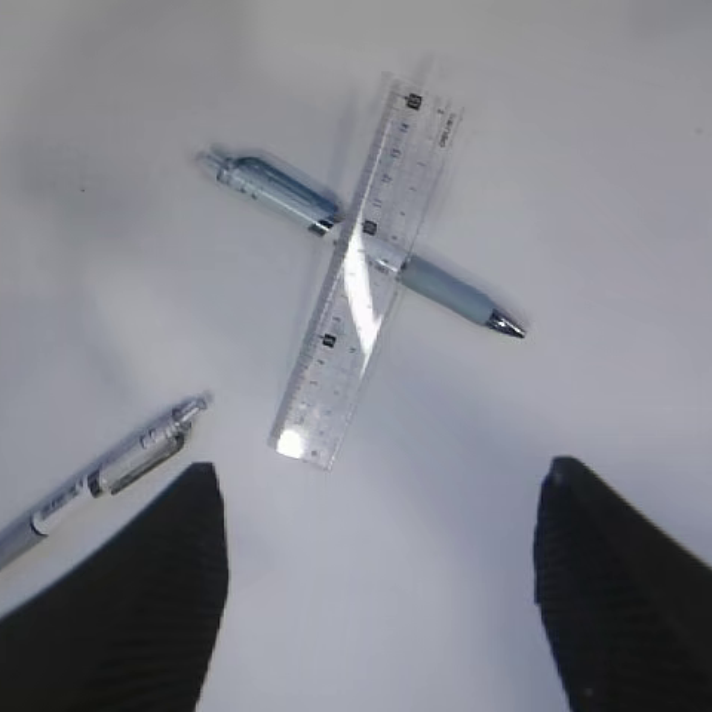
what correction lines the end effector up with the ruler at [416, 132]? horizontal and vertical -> right 0.8 inches, up 1.0 inches
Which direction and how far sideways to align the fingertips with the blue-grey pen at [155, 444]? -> left 3.6 inches
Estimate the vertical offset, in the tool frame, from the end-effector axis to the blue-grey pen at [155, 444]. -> down 4.0 inches
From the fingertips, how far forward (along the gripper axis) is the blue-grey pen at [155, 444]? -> roughly 6.6 inches
